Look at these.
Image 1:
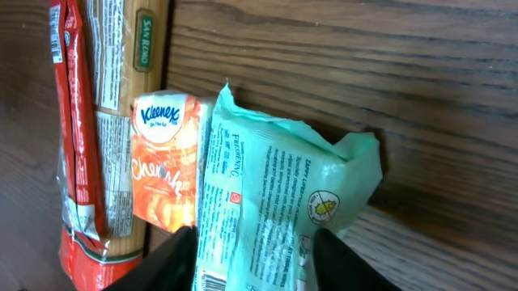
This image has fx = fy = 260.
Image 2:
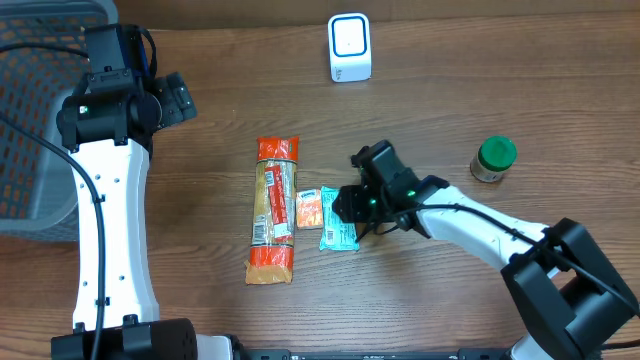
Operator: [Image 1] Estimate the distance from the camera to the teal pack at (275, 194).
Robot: 0.100 m
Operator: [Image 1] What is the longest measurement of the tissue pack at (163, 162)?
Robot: 0.076 m
